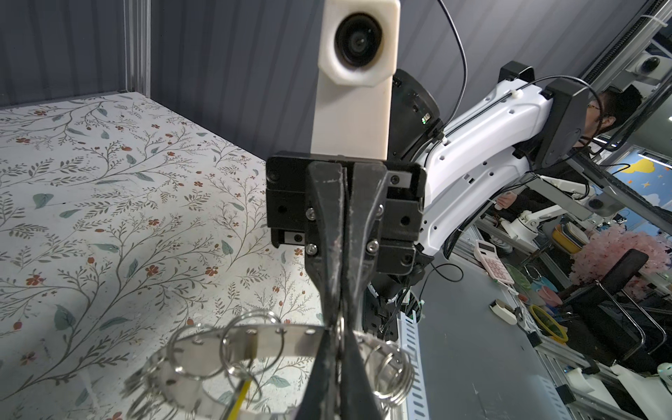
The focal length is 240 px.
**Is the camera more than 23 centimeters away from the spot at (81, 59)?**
Yes

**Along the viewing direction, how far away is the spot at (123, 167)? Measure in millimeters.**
Around 440 millimeters

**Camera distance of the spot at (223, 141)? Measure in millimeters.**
Around 655 millimeters

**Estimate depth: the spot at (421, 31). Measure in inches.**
Around 20.9 inches

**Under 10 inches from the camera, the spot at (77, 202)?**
No

